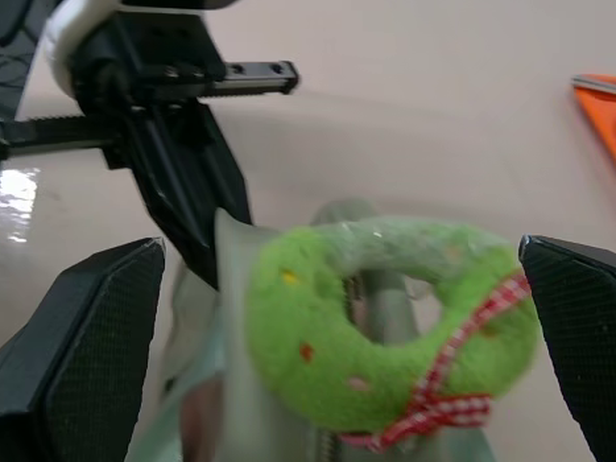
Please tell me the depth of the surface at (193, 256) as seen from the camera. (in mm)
Around 168 mm.
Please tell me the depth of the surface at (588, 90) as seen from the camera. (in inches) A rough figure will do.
It's about 20 in away.
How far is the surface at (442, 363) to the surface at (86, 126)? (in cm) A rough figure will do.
It comes to 15 cm.
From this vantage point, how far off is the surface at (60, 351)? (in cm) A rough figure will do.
Close to 6 cm.
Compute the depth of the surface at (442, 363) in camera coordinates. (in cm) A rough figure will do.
11 cm from the camera.
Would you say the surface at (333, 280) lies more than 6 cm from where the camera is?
yep
